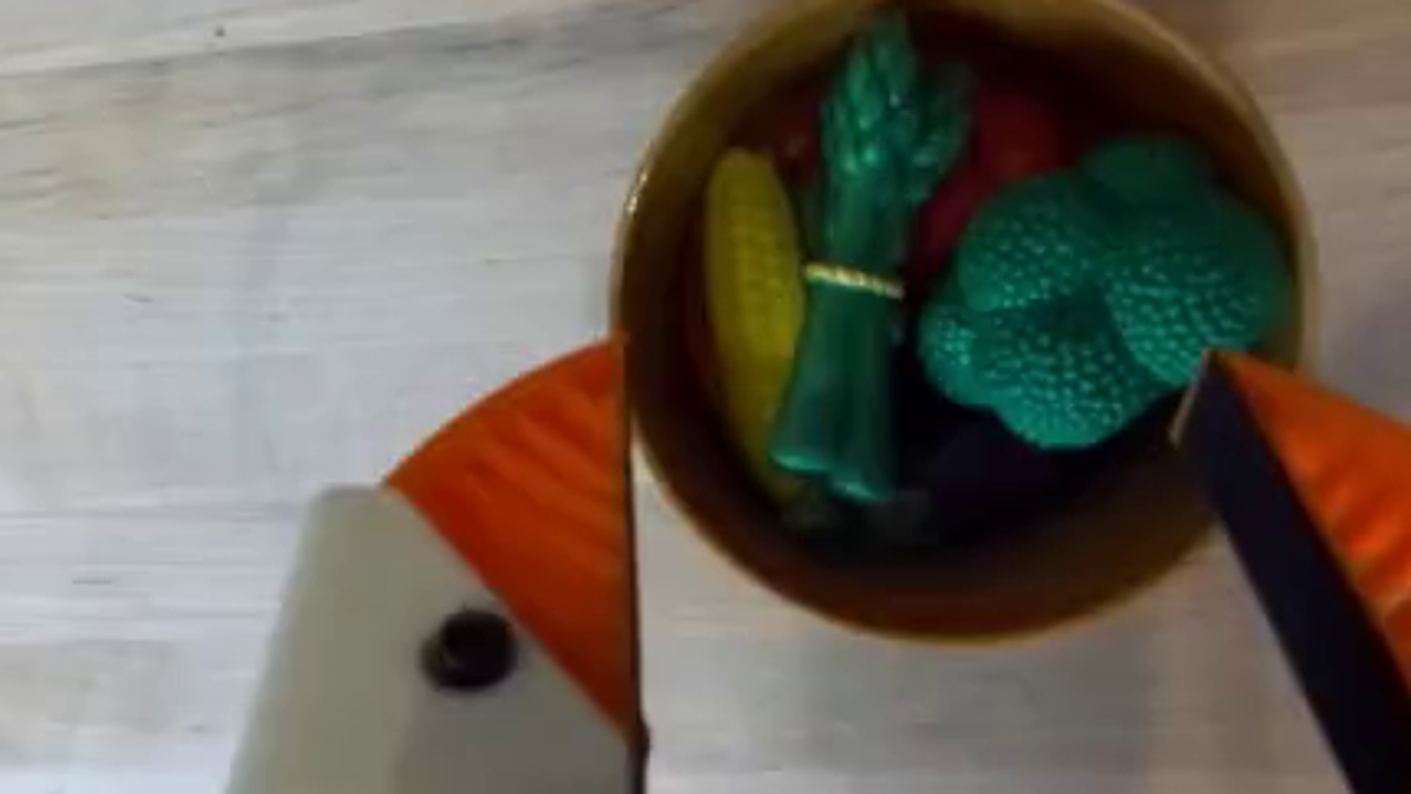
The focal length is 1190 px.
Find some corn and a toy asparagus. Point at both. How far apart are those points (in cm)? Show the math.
Corn: at (749, 293), depth ≈ 28.9 cm
Toy asparagus: at (854, 260), depth ≈ 27.6 cm
Offset in the image plane ≈ 2.4 cm
Depth offset = 28.9 − 27.6 = 1.3 cm
Straight-line distance = √(offset in the image plane² + depth offset²) = √(2.4² + 1.3²) = 2.7 cm
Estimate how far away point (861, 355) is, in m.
0.28
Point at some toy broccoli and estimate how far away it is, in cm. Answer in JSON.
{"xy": [1104, 293], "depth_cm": 23.2}
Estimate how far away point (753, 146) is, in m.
0.29
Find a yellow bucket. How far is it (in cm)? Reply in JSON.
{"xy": [690, 424], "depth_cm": 29.4}
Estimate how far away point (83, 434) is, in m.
0.39
